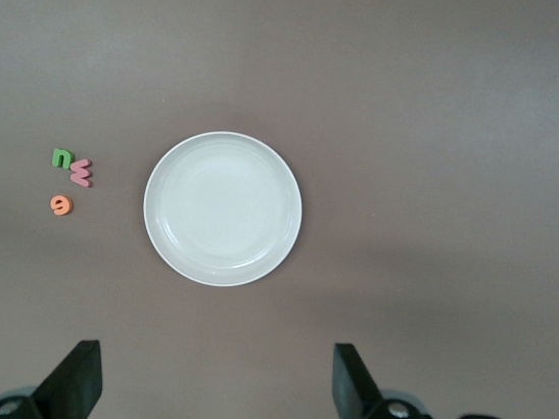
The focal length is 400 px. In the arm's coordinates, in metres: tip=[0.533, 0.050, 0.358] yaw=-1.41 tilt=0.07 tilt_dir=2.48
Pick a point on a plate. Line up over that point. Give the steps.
Plate: pixel (222, 196)
Going straight down, the gripper lands at: (249, 209)
Offset right in the picture ≈ -0.036 m
Offset up in the picture ≈ 0.018 m
Picture right, in the arm's axes = (cos(yaw), sin(yaw)) = (cos(-1.41), sin(-1.41)) = (0.160, -0.987)
Picture up, in the arm's axes = (-sin(yaw), cos(yaw)) = (0.987, 0.160)
Move = offset right · picture right + offset up · picture up = -0.036 · (0.160, -0.987) + 0.018 · (0.987, 0.160) = (0.012, 0.038) m
New position = tip + move = (0.533, 0.050) + (0.012, 0.038) = (0.545, 0.088) m
Length of the move = √(0.012² + 0.038²) = 0.040 m
Lined up to begin with (within 0.02 m)? 0.040 ≥ 0.02, so no
